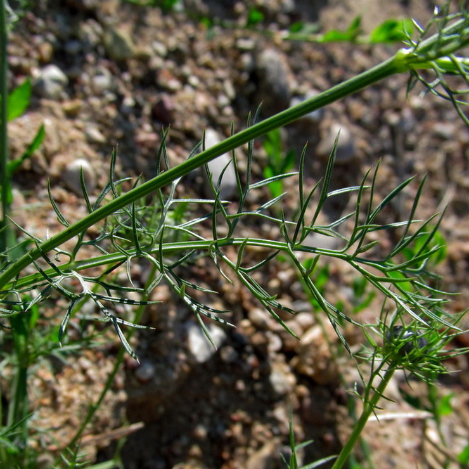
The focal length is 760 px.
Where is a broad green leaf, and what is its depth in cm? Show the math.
Pixel: (26, 151)
Edge pixels: (7, 175), (44, 123)
Size in pixels = sqrt((44 - 7)^2 + (175 - 123)^2) = 64 px
True size: about 1.6 cm
Distance from the camera = focal length * true size / size in pixels = 760 * 1.6 / 64 = 19.0 cm
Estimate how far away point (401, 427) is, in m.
0.236
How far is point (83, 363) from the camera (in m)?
0.202
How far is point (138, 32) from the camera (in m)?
0.259
